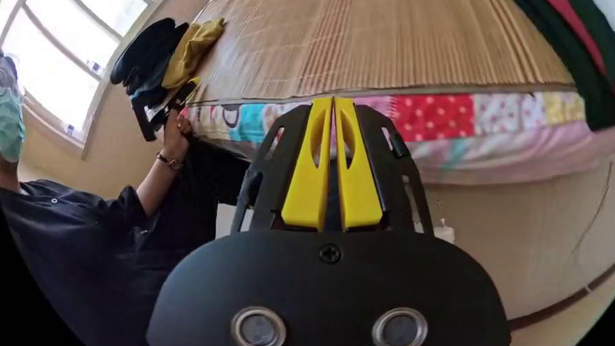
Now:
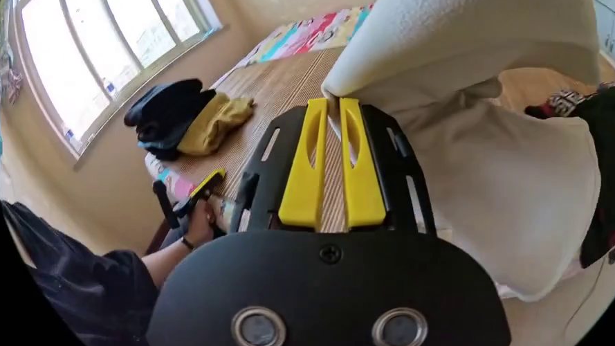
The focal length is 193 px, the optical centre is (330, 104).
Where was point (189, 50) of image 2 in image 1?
[160, 4]
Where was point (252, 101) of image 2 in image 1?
[223, 20]
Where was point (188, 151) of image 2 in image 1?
[171, 84]
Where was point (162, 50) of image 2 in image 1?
[136, 14]
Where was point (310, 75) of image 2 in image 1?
out of view
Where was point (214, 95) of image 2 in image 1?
[188, 27]
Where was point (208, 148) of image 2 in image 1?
[185, 71]
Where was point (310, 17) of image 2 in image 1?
out of view
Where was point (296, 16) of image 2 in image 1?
out of view
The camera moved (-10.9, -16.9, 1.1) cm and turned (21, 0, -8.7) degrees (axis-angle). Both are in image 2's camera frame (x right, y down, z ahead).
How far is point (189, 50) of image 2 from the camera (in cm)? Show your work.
Match in image 1: (160, 4)
Lens distortion: too large to triangulate
Depth ≈ 180.3 cm
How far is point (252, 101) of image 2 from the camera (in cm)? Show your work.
Match in image 1: (223, 20)
Lens distortion: too large to triangulate
Depth ≈ 101.5 cm
